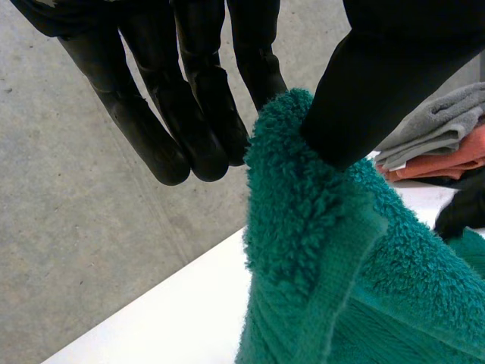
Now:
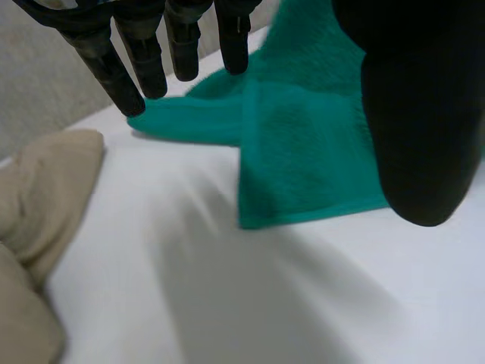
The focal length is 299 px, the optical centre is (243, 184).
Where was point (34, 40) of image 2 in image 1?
[32, 283]
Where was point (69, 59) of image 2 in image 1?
[62, 292]
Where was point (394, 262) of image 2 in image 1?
out of view
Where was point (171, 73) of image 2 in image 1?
[157, 284]
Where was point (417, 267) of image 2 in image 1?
out of view
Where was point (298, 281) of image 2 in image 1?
out of view
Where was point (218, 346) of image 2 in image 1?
out of view
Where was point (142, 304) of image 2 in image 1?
out of view
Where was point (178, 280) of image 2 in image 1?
out of view
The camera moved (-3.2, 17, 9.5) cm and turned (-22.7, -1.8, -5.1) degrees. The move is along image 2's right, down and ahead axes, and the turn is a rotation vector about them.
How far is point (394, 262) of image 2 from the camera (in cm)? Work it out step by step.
In image 1: out of view, so can't triangulate
Depth by eye ≈ 17.4 cm
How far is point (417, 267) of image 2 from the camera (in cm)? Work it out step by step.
In image 1: out of view, so can't triangulate
Depth by eye ≈ 16.8 cm
